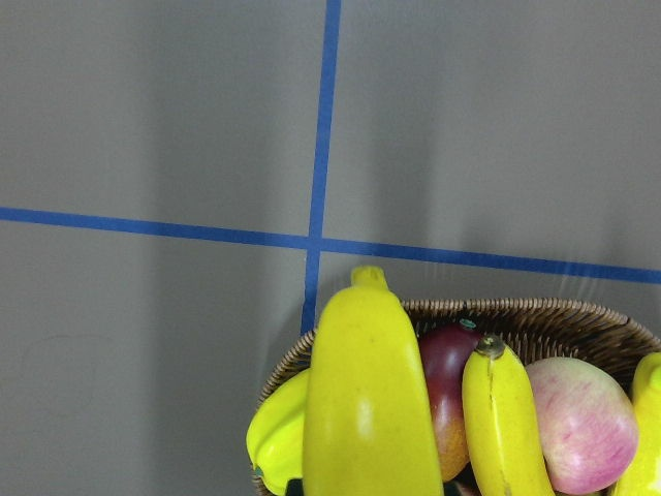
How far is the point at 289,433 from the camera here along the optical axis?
0.960 ft

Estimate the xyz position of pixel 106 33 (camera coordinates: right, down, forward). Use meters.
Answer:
(-0.159, -0.151, 0.337)

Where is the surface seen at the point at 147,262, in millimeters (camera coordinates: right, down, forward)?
(-141, 13, 365)

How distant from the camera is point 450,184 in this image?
1.118 feet

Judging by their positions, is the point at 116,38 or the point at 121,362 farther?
the point at 121,362

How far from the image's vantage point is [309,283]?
1.181ft

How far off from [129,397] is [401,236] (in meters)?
0.253

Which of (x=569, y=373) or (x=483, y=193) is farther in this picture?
(x=483, y=193)

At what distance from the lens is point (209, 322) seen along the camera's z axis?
370 millimetres

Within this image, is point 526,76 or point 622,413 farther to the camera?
point 526,76

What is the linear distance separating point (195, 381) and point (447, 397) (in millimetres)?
201

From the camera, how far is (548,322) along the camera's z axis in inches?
13.01

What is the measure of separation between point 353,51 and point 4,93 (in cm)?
25.8

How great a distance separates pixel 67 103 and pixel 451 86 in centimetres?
27.7

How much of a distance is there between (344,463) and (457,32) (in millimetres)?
289

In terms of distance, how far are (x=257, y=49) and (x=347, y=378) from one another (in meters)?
0.262

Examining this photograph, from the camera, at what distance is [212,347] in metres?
0.374

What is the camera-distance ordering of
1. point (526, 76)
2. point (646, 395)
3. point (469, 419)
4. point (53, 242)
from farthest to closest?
point (53, 242)
point (526, 76)
point (646, 395)
point (469, 419)

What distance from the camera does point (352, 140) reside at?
34.0 cm

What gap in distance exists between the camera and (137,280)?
1.206 ft

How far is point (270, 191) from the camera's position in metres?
0.349

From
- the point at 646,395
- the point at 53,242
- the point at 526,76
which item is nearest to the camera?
the point at 646,395

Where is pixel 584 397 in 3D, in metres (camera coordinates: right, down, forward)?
(0.152, 0.091, 0.286)
